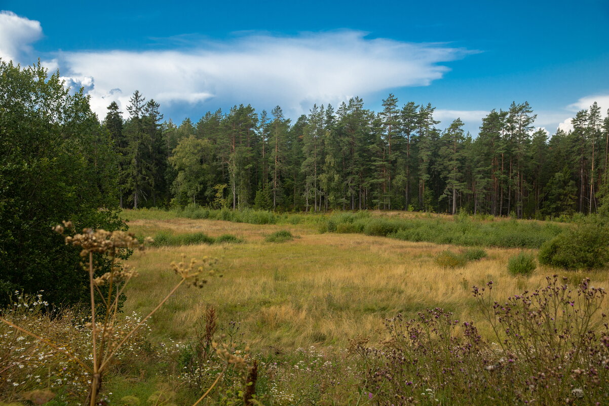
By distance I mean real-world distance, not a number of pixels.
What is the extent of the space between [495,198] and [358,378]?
5640 cm

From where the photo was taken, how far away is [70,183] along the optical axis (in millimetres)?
7238

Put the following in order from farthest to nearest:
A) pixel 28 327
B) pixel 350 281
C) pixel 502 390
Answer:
1. pixel 350 281
2. pixel 28 327
3. pixel 502 390

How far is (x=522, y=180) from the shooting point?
2018 inches

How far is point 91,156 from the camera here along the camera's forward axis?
27.9ft

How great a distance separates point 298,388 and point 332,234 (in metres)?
25.9

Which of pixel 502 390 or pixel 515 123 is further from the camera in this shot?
pixel 515 123

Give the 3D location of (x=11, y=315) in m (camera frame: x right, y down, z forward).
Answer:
(-3.92, 1.51, 4.36)

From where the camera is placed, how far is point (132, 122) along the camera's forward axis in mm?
54688

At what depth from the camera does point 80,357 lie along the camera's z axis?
3.67 meters

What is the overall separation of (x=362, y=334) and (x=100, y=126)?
867 centimetres

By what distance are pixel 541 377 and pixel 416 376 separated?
0.97m

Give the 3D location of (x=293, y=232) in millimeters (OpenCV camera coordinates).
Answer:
(-1030, 2778, 30750)

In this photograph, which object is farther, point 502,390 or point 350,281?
point 350,281

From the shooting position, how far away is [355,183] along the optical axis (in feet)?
170

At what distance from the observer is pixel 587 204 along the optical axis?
1996 inches

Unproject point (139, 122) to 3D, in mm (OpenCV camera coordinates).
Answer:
(-26923, -13151, 53094)

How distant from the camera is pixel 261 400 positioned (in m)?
3.19

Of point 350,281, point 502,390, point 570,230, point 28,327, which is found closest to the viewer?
point 502,390

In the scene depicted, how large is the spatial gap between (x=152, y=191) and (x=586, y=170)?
226 ft

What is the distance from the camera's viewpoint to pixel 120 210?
8.36 m

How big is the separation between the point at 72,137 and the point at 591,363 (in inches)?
395

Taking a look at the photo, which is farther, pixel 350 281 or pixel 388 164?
pixel 388 164
